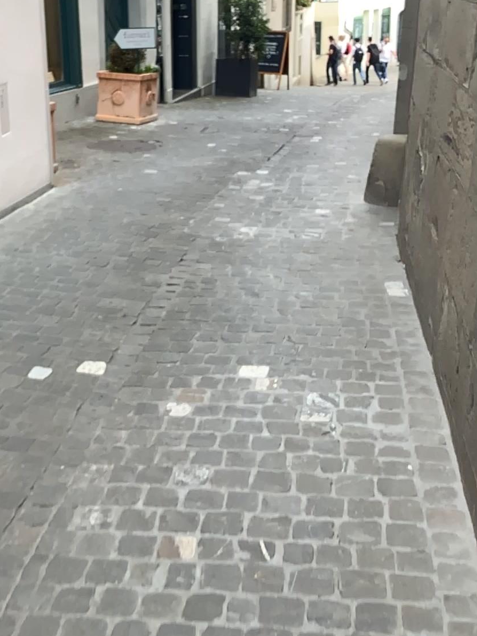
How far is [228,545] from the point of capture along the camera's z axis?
252cm

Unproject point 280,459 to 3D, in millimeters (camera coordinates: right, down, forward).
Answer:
(128, 437, 2929)

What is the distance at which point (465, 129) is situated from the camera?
10.5 ft

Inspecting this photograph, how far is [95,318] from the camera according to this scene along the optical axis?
412 centimetres

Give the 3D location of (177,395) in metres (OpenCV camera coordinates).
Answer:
(-0.22, 0.28, 3.39)

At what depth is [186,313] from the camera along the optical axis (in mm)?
4195

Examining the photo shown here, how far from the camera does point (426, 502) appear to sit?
267cm

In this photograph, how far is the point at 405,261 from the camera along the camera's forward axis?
15.4 feet

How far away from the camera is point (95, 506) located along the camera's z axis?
2695mm

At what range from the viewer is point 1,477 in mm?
2838

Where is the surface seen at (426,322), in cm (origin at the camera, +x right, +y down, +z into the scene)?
(78, 1, 389)

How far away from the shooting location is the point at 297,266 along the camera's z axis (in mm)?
4833
